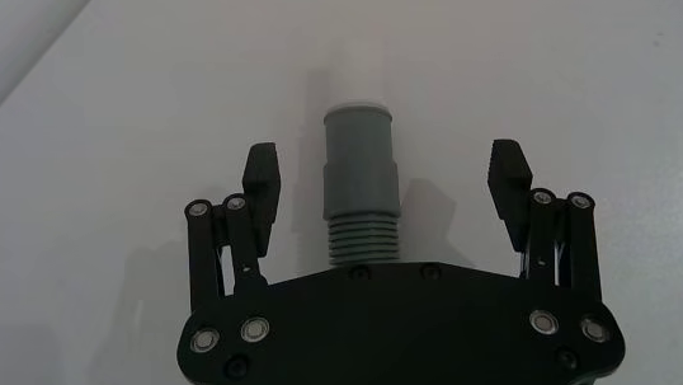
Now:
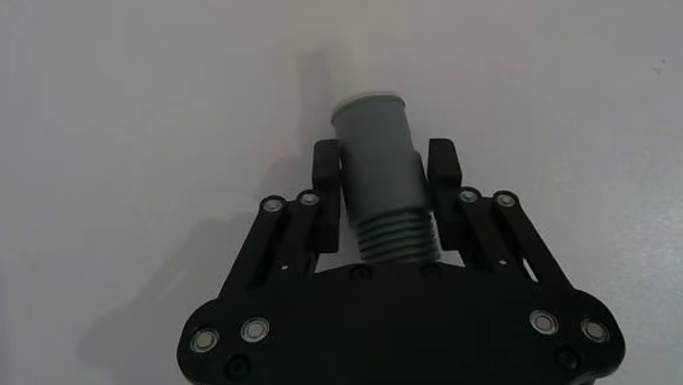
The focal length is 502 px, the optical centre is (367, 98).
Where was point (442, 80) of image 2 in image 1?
[453, 77]
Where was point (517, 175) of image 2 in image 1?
[532, 155]
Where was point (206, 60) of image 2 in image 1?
[239, 85]
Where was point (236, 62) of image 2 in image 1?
[266, 84]
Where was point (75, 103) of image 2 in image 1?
[130, 136]
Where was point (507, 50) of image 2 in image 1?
[510, 42]
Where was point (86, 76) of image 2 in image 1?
[137, 112]
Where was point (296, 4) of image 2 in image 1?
[313, 25]
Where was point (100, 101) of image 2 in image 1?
[151, 132]
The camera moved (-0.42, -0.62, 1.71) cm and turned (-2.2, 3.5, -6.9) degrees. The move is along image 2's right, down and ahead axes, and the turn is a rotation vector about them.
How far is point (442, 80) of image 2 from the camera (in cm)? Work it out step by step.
Match in image 1: (453, 77)
Lens distortion: small
Corrected for the turn = (453, 77) rotated by (2.2, -3.5, 6.9) degrees = (425, 67)
Shift in x = 425 - 442 = -17 px
Pixels from centre = 425 - 367 = 58 px
Depth = (focal length * move right - pixels from centre * move ahead) / shift = (502 * (-0.42) - 58 * 1.71) / (-17) = (-210.84 - 99.18) / (-17) = -310.02 / (-17) = 18.2 cm
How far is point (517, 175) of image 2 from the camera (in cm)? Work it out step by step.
Match in image 1: (532, 155)
Lens distortion: small
Corrected for the turn = (532, 155) rotated by (2.2, -3.5, 6.9) degrees = (491, 152)
Shift in x = 491 - 517 = -26 px
Pixels from centre = 491 - 367 = 124 px
Depth = (focal length * move right - pixels from centre * move ahead) / shift = (502 * (-0.42) - 124 * 1.71) / (-26) = (-210.84 - 212.04) / (-26) = -422.88 / (-26) = 16.3 cm
